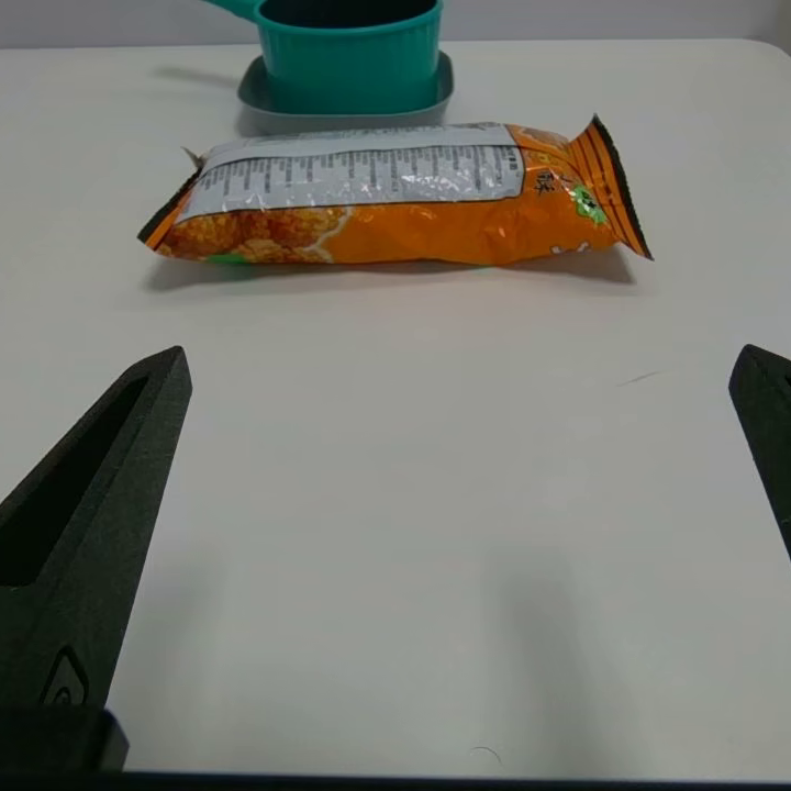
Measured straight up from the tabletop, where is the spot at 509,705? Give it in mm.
0 mm

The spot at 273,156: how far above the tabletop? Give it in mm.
49 mm

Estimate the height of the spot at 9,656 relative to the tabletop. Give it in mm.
125 mm

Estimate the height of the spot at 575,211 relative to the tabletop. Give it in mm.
33 mm

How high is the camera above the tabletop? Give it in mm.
186 mm

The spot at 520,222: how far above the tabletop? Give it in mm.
27 mm

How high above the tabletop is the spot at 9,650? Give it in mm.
125 mm

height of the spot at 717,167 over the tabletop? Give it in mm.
0 mm

